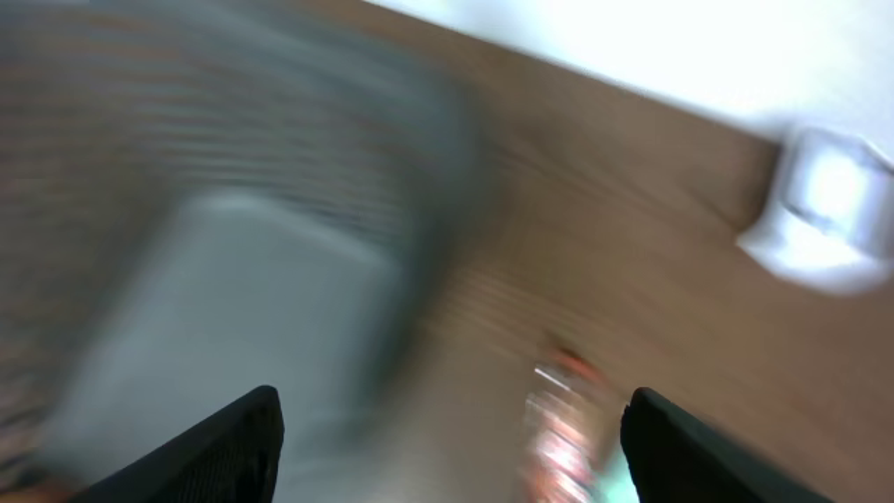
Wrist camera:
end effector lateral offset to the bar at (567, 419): 113 mm right
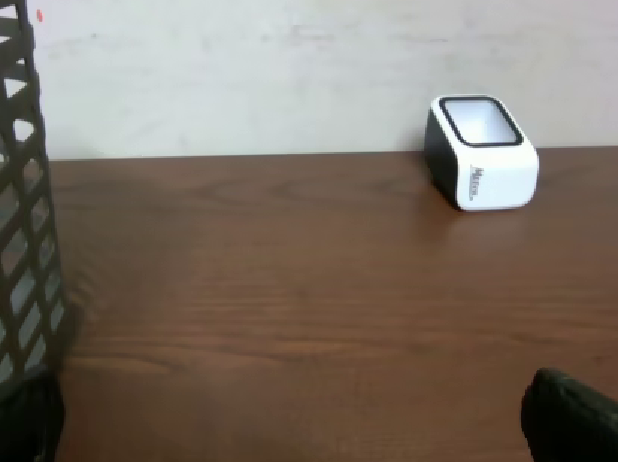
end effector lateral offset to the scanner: 191 mm right
